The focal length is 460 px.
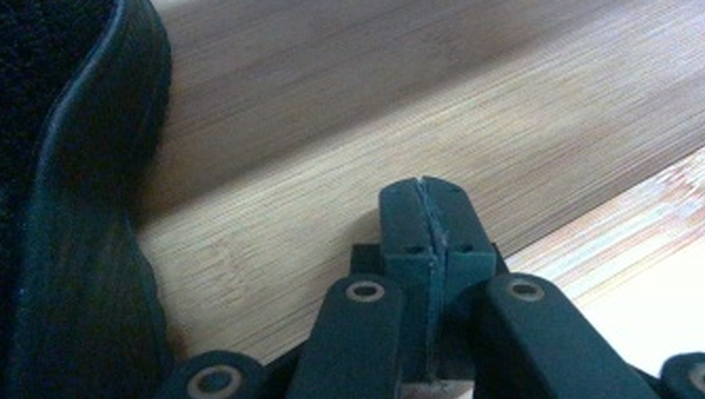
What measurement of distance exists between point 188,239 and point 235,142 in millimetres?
34

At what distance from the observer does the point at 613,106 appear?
132 millimetres

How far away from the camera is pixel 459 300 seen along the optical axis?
0.076 metres

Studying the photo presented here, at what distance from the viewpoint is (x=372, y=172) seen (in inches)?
5.09

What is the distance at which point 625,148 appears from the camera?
0.123 meters

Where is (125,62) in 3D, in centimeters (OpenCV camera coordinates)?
(-6.4, -3.9, 13.4)

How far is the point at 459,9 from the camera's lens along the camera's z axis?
164 millimetres

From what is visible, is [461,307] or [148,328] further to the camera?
[148,328]

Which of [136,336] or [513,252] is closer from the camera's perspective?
[136,336]

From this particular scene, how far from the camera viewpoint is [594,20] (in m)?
0.153

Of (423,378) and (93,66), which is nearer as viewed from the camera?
(423,378)

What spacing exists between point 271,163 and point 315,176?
1.4 cm

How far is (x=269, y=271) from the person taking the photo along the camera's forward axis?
0.116 m

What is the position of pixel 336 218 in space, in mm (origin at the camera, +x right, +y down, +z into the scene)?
(-4, 5, 122)

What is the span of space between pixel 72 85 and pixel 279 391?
0.288ft

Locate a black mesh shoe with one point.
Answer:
(24, 195)

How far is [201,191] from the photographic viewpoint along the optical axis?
13.2 centimetres

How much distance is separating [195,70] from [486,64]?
0.099 metres
